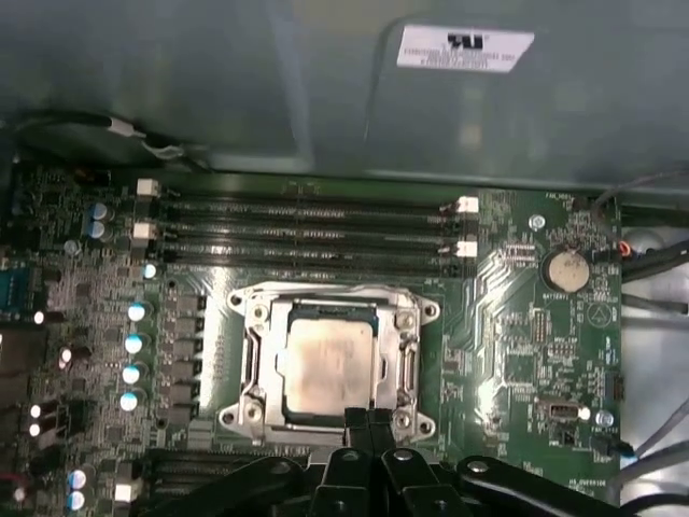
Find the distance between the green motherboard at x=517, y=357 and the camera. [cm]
20.7 centimeters
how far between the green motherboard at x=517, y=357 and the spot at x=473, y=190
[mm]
85 millimeters
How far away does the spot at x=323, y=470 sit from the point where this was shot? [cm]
10.9 centimeters
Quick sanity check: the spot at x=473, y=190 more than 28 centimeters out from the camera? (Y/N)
N
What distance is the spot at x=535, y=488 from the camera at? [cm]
9.8 centimeters
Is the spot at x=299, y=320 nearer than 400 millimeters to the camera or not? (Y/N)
Y
